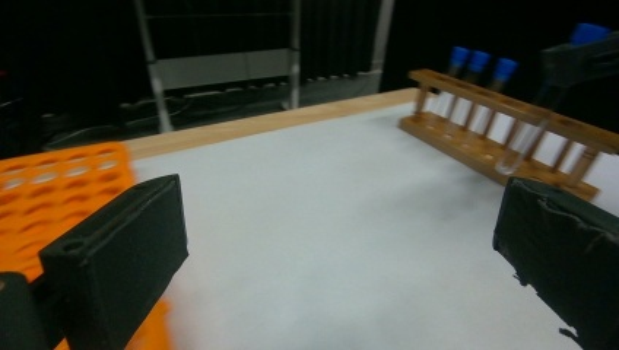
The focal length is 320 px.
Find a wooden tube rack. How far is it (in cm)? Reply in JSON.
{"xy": [481, 152], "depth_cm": 40.2}
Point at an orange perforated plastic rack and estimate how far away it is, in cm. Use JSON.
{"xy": [59, 184], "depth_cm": 25.5}
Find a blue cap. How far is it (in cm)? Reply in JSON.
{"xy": [590, 32], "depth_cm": 20.9}
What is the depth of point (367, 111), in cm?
52.6
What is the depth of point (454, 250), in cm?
28.1
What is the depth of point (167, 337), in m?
0.166
